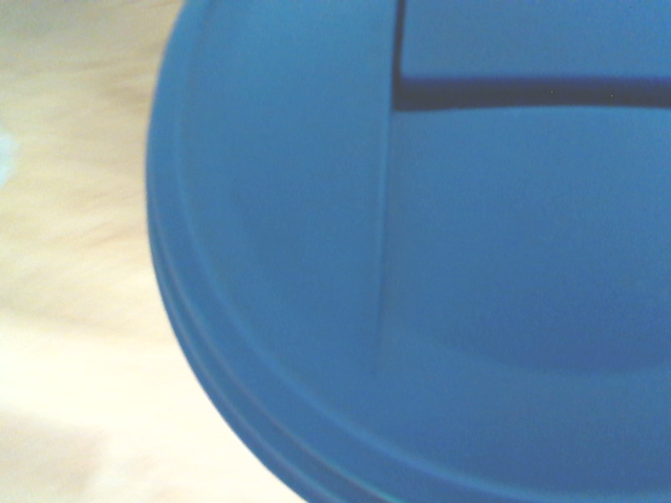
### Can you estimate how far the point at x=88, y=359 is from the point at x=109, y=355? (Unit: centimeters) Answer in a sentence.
The vector from the point at x=109, y=355 to the point at x=88, y=359 has a length of 1.3 centimeters.

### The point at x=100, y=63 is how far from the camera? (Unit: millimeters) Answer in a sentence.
Seen from the camera, the point at x=100, y=63 lies at a depth of 433 millimeters.

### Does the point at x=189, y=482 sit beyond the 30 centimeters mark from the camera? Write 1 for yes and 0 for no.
1

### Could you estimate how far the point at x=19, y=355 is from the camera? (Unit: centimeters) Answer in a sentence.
The point at x=19, y=355 is at a depth of 39.0 centimeters.

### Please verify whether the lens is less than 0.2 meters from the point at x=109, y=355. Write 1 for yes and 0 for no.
0

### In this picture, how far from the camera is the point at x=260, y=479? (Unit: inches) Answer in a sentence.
The point at x=260, y=479 has a depth from the camera of 14.7 inches.

